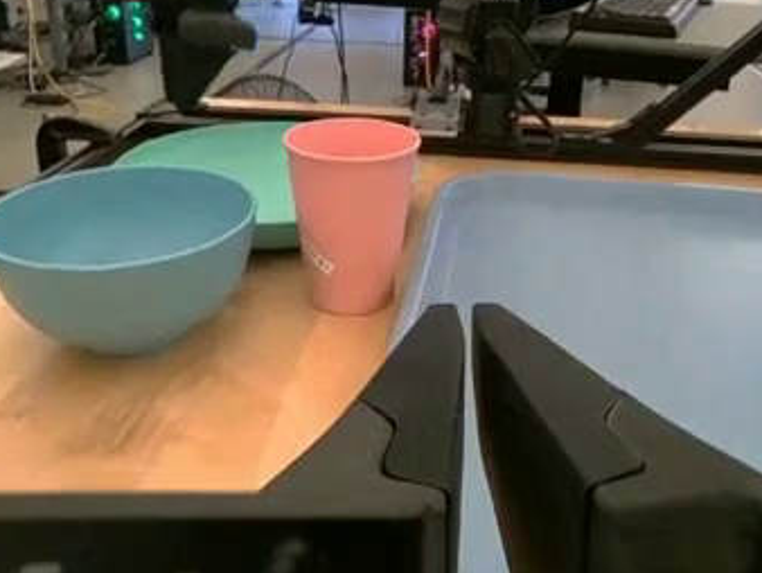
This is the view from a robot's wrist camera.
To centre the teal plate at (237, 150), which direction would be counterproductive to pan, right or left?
right
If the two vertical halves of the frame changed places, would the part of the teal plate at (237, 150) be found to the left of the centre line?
no
